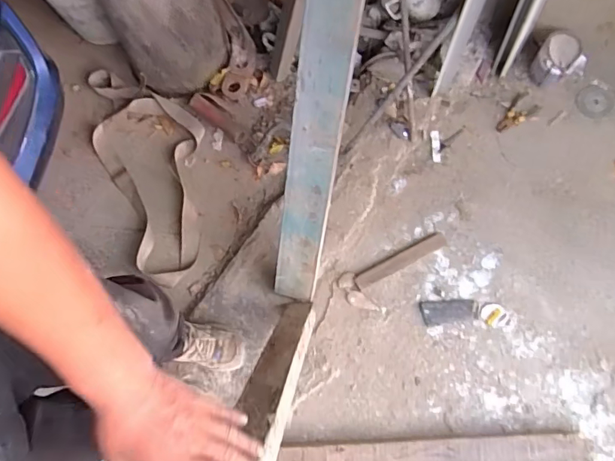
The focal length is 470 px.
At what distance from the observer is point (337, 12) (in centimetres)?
78.9

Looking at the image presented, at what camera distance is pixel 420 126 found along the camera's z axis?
1.33 meters

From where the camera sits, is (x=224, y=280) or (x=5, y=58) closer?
(x=5, y=58)

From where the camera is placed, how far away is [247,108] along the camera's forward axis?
4.696 ft

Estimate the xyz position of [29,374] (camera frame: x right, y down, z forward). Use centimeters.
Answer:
(-32.7, 17.0, 58.9)

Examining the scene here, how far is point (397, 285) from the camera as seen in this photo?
1218 mm

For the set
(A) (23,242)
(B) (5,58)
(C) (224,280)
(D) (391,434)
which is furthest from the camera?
(C) (224,280)

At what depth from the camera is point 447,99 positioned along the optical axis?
4.349ft

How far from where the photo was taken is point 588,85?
1.31 metres

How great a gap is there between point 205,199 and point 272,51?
51.2cm

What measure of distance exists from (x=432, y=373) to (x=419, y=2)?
1029mm

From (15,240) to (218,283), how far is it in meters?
0.92

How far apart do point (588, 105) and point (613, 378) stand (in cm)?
75.4

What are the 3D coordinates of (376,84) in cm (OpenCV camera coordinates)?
(20.4, -42.9, 137.9)

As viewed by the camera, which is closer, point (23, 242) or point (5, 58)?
point (23, 242)

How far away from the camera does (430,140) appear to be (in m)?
1.32

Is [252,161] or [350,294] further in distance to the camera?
[252,161]

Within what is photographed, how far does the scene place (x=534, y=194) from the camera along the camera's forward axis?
1.27 m

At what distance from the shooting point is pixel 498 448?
41.86 inches

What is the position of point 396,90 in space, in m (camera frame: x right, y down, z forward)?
(0.235, -0.368, 1.224)

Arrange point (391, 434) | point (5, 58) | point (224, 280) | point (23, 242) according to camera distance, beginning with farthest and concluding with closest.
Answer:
1. point (224, 280)
2. point (391, 434)
3. point (5, 58)
4. point (23, 242)

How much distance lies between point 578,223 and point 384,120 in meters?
0.60

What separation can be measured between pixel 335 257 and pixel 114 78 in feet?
2.85
